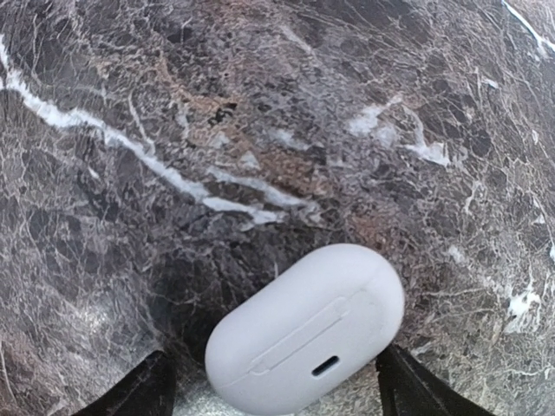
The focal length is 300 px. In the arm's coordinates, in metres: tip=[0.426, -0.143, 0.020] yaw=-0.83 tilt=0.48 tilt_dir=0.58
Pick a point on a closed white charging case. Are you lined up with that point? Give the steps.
Closed white charging case: pixel (304, 333)
Where the gripper would land: (277, 366)
Error right in the picture ≈ 0.006 m
Error up in the picture ≈ 0.019 m
Picture right, in the arm's axes = (cos(yaw), sin(yaw)) = (cos(-0.83), sin(-0.83)) = (0.675, -0.738)
Picture up, in the arm's axes = (-sin(yaw), cos(yaw)) = (0.738, 0.675)
Move = error right * picture right + error up * picture up = 0.006 * (0.675, -0.738) + 0.019 * (0.738, 0.675) = (0.018, 0.008) m
Target = tip + move = (0.426, -0.143) + (0.018, 0.008) = (0.444, -0.135) m
Distance to move = sqrt(0.018^2 + 0.008^2) = 0.01970 m
Lined up (within 0.02 m)? 0.01970 < 0.02, so yes
